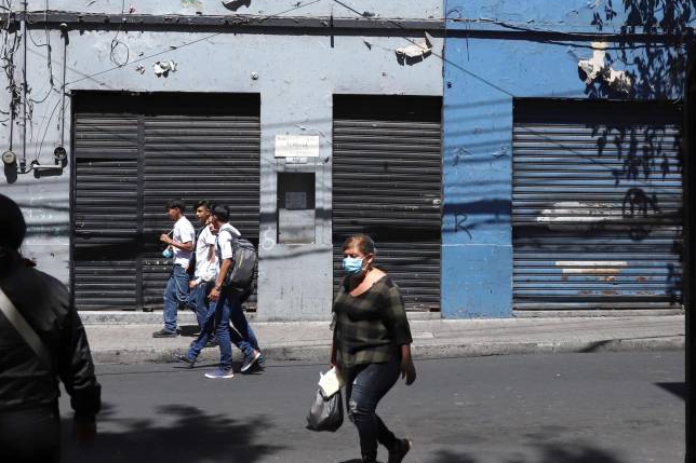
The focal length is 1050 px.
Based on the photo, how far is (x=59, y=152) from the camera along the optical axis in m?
14.5

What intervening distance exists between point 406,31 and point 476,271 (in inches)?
140

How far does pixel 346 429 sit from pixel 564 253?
25.7 ft

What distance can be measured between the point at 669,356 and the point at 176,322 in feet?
19.8

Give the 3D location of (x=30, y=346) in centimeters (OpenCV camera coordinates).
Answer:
(-116, 42, 380)

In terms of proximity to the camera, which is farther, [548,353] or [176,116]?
[176,116]

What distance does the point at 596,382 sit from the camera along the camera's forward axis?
9963 millimetres

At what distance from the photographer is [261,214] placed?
1476 centimetres

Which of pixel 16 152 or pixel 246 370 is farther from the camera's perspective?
pixel 16 152

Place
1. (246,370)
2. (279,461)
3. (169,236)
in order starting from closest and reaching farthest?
(279,461) → (246,370) → (169,236)

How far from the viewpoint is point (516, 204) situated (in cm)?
1503

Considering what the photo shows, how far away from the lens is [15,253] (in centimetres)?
394

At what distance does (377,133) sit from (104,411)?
7256 millimetres

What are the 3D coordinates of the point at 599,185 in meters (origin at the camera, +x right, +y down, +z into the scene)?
(3.63, -0.67, 15.11)

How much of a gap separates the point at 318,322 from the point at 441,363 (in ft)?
11.3

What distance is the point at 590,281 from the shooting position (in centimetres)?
1522

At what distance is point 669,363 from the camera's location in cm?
1114

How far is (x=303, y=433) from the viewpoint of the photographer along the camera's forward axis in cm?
797

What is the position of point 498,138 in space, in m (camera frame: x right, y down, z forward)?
(2.14, -1.32, 14.86)

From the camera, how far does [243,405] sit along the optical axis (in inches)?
356

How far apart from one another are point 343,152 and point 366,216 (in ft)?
3.20

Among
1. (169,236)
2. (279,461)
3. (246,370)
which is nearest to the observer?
(279,461)

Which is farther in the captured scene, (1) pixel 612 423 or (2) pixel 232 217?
(2) pixel 232 217
